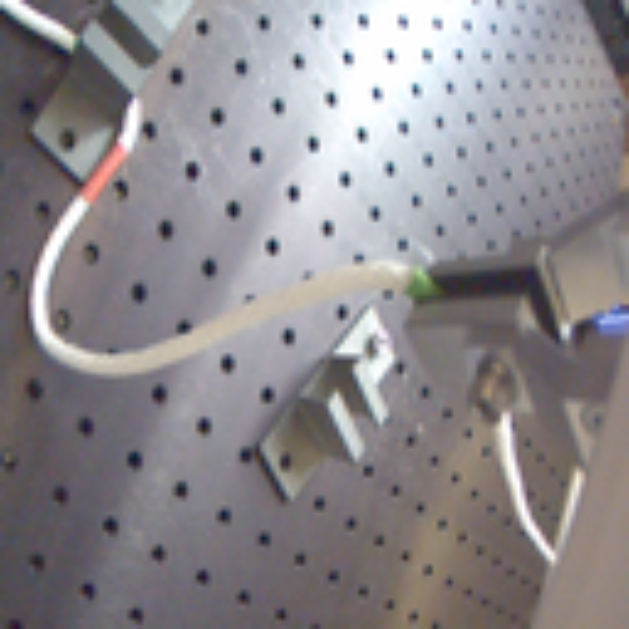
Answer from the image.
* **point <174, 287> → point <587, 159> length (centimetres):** 41.1
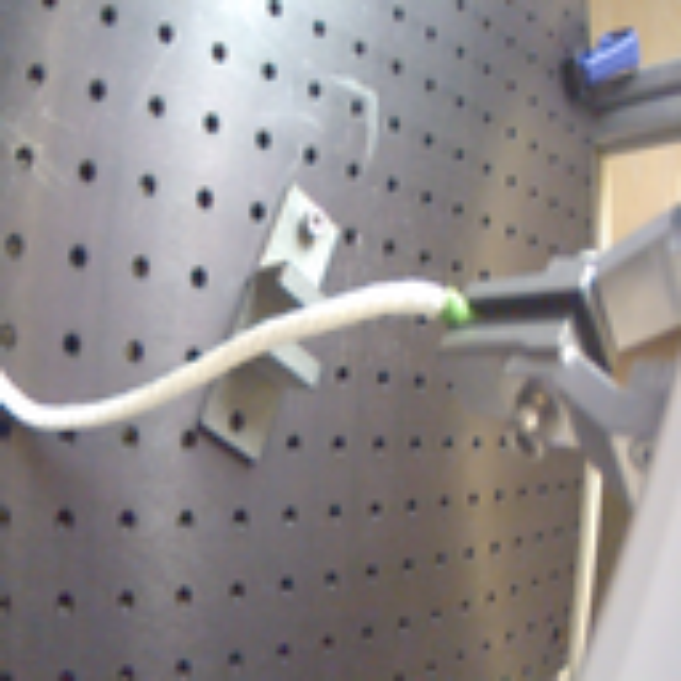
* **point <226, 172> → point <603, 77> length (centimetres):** 31.7
